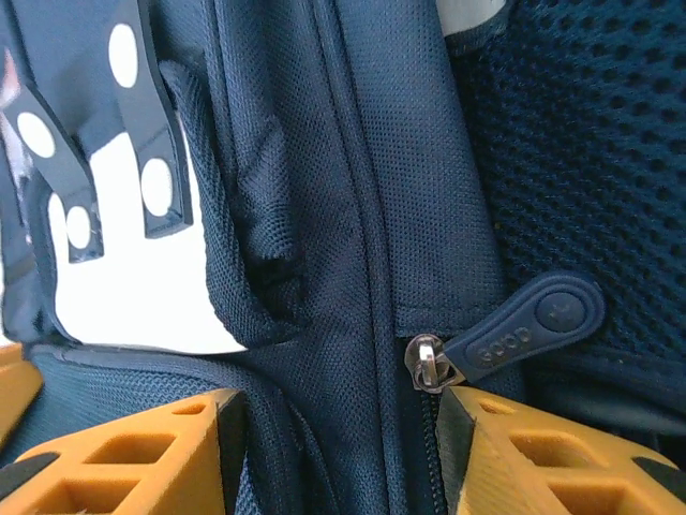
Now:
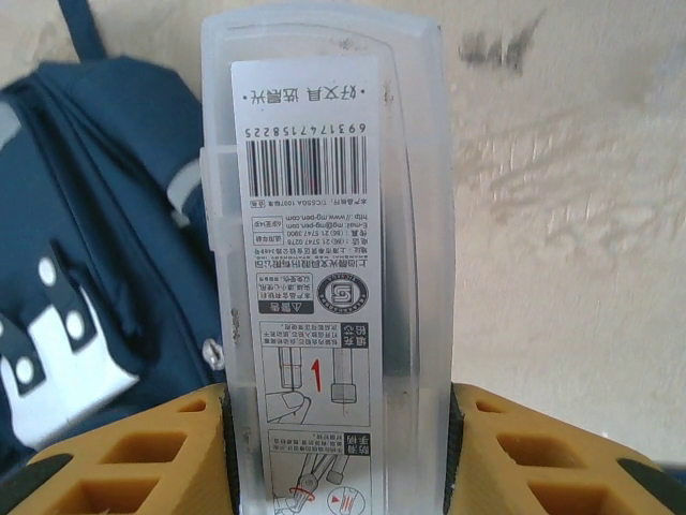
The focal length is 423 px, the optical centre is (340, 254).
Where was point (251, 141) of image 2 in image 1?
out of view
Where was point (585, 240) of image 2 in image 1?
out of view
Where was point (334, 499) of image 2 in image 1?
out of view
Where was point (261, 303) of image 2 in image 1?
moved
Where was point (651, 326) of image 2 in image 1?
out of view
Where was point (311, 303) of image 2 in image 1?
moved
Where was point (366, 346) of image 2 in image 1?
out of view
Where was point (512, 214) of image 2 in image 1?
out of view
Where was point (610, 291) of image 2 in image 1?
out of view
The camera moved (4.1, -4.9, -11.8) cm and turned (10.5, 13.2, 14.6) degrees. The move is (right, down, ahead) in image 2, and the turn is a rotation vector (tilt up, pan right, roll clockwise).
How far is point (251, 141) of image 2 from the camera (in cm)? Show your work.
Same point in image 1: out of view, so can't triangulate
Estimated depth ≈ 7.3 cm
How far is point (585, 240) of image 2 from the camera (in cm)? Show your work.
Same point in image 1: out of view, so can't triangulate
Estimated depth ≈ 17.3 cm
